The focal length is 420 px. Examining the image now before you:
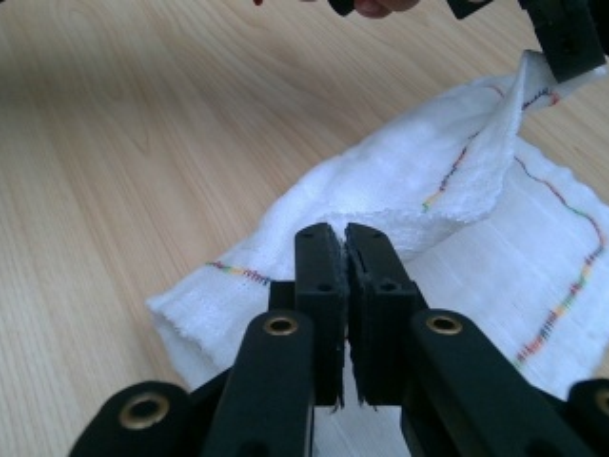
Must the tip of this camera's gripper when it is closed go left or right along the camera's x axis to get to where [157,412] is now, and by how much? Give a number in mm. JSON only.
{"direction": "left", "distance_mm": 28}

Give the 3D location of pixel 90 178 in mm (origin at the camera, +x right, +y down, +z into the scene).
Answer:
(-110, -26, 211)

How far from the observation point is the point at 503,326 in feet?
0.686

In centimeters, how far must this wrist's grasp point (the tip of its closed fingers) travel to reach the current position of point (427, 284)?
11.8

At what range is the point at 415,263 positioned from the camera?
22.0 cm

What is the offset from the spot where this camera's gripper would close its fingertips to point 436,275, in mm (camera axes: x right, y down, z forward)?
(61, 18, 107)

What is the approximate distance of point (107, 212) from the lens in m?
0.201

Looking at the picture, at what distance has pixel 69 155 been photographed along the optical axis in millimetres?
217

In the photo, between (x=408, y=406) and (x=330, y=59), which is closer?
(x=408, y=406)

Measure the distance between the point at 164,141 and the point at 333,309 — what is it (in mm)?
191

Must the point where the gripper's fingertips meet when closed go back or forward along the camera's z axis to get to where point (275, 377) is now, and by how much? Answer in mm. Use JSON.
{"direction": "back", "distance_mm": 54}

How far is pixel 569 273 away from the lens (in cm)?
24.0

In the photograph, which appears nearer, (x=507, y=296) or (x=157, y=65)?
(x=507, y=296)

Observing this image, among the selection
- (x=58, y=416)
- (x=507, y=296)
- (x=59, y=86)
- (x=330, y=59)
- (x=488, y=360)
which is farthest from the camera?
(x=330, y=59)

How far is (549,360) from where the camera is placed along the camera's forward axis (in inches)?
7.98

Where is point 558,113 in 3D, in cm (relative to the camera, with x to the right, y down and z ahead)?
(21.2, -9.6, 34.3)

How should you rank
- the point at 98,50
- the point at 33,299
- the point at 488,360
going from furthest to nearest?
the point at 98,50 → the point at 33,299 → the point at 488,360

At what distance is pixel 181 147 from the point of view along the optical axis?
23.6 centimetres

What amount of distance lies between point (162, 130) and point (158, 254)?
8.5 cm

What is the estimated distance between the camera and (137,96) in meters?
0.253

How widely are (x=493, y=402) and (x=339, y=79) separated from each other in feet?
0.945

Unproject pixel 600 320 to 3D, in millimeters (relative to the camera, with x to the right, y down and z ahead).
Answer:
(160, 50, 223)

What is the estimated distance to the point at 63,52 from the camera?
263mm

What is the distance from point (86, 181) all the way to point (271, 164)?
9.8 cm

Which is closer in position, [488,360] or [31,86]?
[488,360]

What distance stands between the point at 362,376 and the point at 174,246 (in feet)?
0.463

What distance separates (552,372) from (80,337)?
0.704 feet
